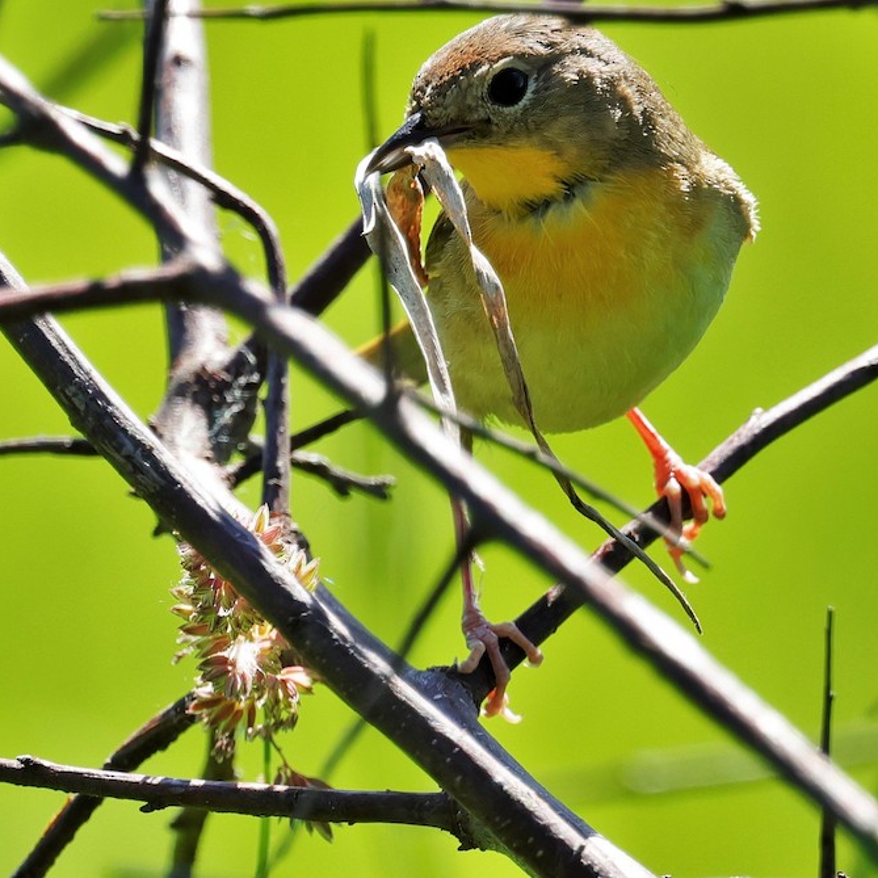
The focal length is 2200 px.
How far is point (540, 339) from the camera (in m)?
0.28
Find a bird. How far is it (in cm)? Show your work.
Pixel: (567, 251)
Edge pixels: (501, 709), (549, 19)
Apparent span = √((549 − 501)² + (709 − 19)²) = 692 px
Real span ≈ 9.0 cm
Depth = focal length × real span ÷ apparent span = 2200 × 9.0 ÷ 692 = 28.6 cm
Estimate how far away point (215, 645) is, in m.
0.20
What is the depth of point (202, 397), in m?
0.26
